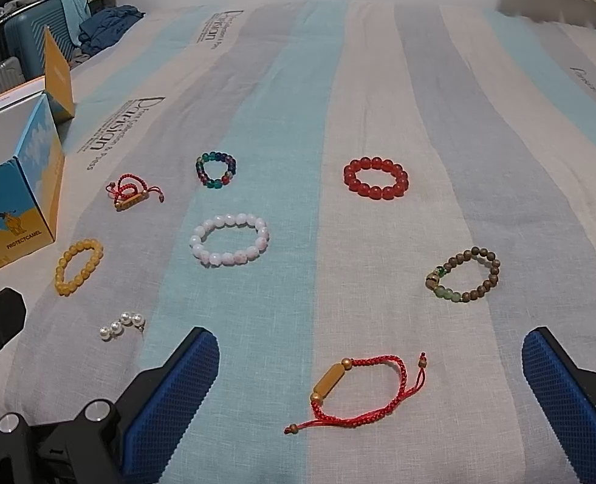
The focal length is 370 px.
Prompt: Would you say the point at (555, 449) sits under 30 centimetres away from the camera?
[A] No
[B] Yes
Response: [B]

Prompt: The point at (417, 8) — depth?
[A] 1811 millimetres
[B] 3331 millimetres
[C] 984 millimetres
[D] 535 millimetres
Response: [C]

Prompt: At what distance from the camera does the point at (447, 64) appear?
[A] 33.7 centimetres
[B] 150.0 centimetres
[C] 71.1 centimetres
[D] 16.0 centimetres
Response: [C]

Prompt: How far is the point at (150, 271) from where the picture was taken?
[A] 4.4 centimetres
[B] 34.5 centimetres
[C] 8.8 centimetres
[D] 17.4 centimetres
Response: [B]

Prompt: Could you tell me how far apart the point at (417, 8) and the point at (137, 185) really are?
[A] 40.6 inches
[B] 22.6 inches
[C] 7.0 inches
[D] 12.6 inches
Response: [A]

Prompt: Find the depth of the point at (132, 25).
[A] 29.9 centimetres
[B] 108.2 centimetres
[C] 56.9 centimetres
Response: [B]

